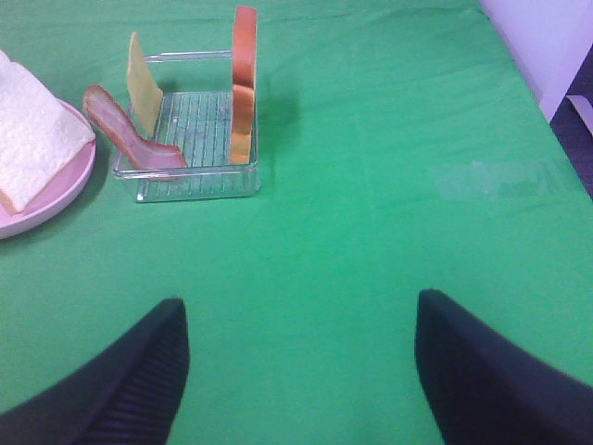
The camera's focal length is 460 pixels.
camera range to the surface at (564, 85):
555 mm
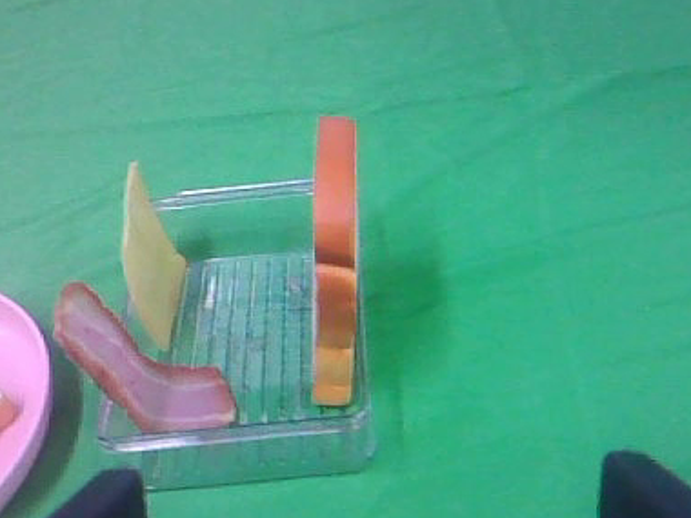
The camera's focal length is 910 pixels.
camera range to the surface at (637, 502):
103 mm
